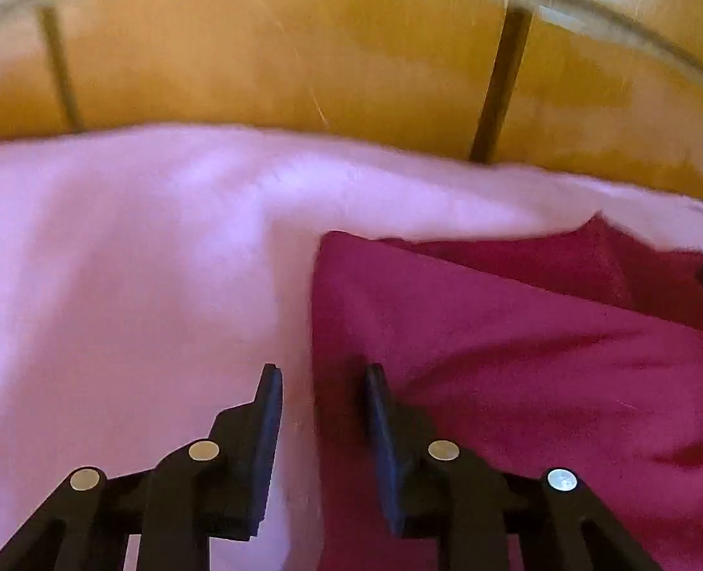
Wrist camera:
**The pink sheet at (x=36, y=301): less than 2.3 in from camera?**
no

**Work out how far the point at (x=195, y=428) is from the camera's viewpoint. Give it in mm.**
123 mm

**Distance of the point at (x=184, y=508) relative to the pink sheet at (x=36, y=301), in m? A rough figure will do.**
0.15 m

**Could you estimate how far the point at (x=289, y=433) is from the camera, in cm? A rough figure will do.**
13 cm

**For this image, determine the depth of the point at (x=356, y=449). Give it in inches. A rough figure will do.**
5 in

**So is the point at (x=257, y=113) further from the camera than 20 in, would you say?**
no

